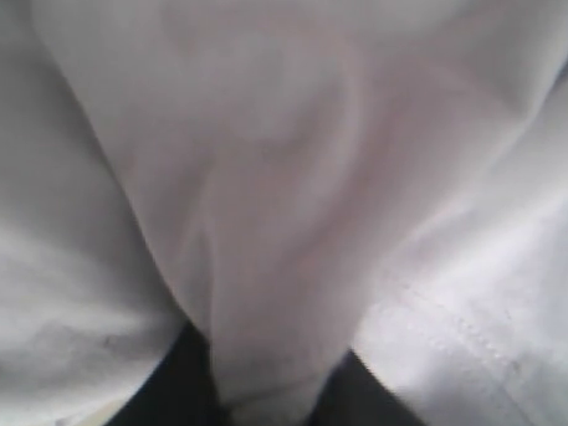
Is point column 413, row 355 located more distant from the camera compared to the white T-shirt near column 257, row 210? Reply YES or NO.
YES

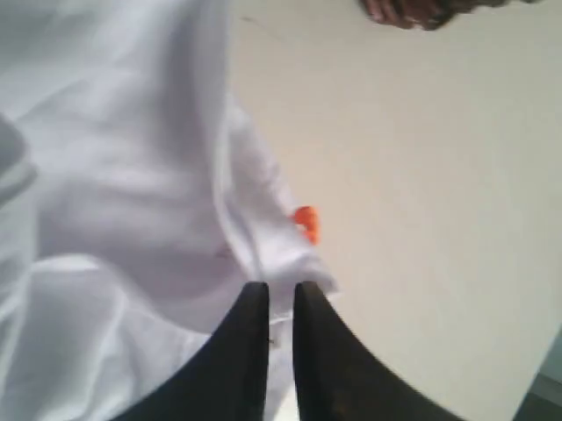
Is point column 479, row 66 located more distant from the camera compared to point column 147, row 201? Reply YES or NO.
YES

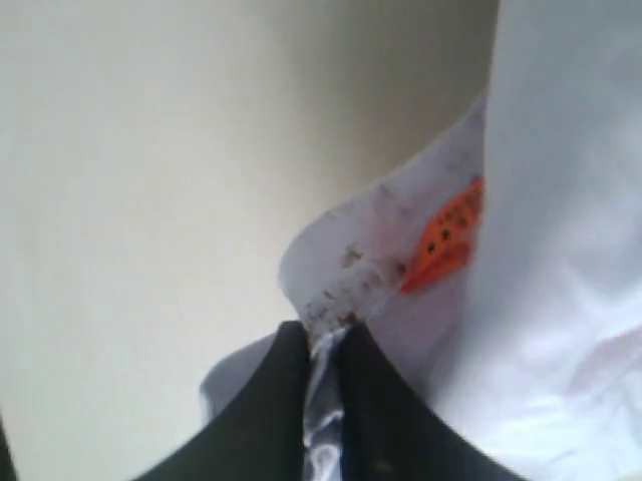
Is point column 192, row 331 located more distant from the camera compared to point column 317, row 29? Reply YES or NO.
YES

